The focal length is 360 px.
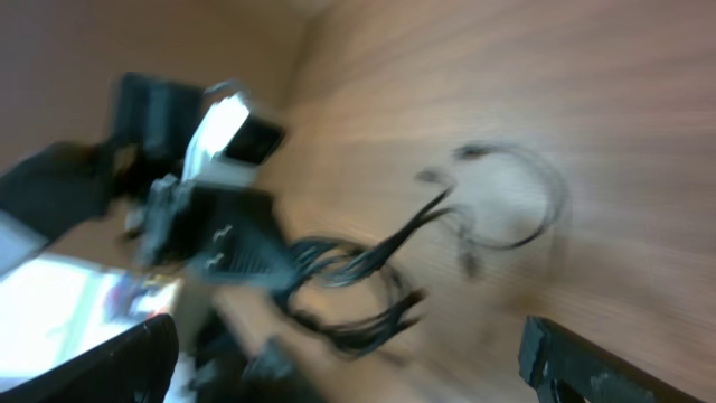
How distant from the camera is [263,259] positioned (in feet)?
0.778

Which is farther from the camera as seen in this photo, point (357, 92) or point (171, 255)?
point (357, 92)

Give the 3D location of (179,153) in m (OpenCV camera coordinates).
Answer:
(-0.142, -0.038, 0.294)

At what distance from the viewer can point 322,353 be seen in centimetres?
51.2

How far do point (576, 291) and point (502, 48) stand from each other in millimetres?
275

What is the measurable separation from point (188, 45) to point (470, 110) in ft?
2.418

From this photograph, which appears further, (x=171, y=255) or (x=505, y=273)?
(x=505, y=273)

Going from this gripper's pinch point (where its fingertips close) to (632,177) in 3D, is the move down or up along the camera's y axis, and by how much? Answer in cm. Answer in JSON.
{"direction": "up", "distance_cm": 5.2}

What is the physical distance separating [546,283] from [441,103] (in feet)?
0.858

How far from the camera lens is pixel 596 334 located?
25.4cm

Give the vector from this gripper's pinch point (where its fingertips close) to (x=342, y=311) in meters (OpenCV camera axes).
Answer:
(-0.016, 0.118, 0.406)

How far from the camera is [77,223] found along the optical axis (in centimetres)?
27.3

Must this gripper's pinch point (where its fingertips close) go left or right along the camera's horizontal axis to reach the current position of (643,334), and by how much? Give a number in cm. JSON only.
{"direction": "right", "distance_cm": 18.8}

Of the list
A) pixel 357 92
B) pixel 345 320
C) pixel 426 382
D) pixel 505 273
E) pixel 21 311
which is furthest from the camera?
pixel 21 311

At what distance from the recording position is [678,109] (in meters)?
0.254

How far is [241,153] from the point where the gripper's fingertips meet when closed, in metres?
0.191

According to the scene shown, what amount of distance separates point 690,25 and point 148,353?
1.257ft

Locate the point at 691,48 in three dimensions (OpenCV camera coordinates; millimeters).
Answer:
(243, -110, 259)

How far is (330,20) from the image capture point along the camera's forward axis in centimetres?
90.3

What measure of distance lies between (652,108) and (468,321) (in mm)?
228

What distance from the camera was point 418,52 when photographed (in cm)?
54.2

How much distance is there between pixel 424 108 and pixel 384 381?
0.342 m

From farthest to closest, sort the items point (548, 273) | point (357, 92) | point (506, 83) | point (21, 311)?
point (21, 311)
point (357, 92)
point (506, 83)
point (548, 273)

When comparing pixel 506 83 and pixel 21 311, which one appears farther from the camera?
pixel 21 311

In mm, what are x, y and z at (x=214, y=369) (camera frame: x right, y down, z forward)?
(-162, 195, 416)

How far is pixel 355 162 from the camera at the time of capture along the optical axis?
59.5 cm

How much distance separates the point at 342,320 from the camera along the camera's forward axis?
19.46 inches
